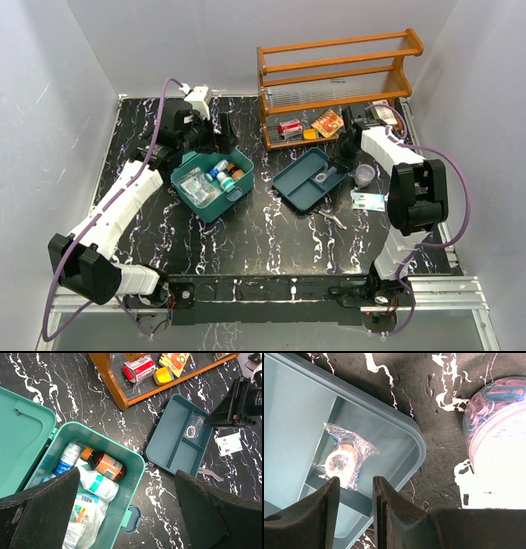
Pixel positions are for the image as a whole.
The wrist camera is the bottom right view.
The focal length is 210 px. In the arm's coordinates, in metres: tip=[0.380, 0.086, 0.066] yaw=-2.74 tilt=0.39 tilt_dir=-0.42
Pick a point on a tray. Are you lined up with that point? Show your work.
Tray: at (283, 418)
Spot straight below the gripper: (365, 458)
Gap right in the image ~ -0.084 m
Gap up in the image ~ 0.018 m
Image right, in the arm's axes = (cos(yaw), sin(yaw)) = (cos(-2.74), sin(-2.74)) = (-0.920, -0.391)
Image up, in the arm's axes = (-sin(yaw), cos(yaw)) = (0.391, -0.920)
Move = gap right * image right + gap up * image up = -0.084 * (-0.920, -0.391) + 0.018 * (0.391, -0.920) = (0.084, 0.016) m
Target = tip + move = (0.380, 0.086) + (0.084, 0.016) = (0.464, 0.102) m
Distance to move = sqrt(0.084**2 + 0.016**2) = 0.086 m
Lined up (within 0.02 m)? 0.086 >= 0.02, so no
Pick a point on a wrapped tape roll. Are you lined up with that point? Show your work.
Wrapped tape roll: at (341, 461)
Spot straight below the gripper: (365, 458)
Gap right in the image ~ -0.022 m
Gap up in the image ~ -0.007 m
Image right, in the arm's axes = (cos(yaw), sin(yaw)) = (cos(-2.74), sin(-2.74)) = (-0.920, -0.391)
Image up, in the arm's axes = (-sin(yaw), cos(yaw)) = (0.391, -0.920)
Move = gap right * image right + gap up * image up = -0.022 * (-0.920, -0.391) + (-0.007) * (0.391, -0.920) = (0.018, 0.015) m
Target = tip + move = (0.380, 0.086) + (0.018, 0.015) = (0.398, 0.101) m
Distance to move = sqrt(0.018**2 + 0.015**2) = 0.023 m
Lined up (within 0.02 m)? 0.023 >= 0.02, so no
